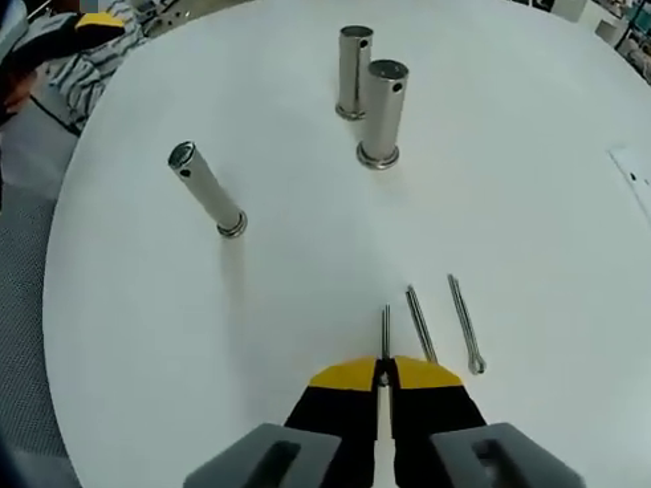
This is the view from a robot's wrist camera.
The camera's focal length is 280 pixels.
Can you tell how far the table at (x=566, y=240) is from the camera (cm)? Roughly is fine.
It's about 13 cm away.

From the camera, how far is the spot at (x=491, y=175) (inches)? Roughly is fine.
Around 6 in.

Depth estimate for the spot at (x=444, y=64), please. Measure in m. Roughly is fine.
The camera is 0.21 m from the spot at (x=444, y=64).

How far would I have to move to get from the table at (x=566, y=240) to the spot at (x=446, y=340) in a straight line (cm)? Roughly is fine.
11 cm

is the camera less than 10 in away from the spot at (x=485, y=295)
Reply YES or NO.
YES.

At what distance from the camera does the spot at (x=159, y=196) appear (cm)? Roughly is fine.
Somewhere near 17 cm.

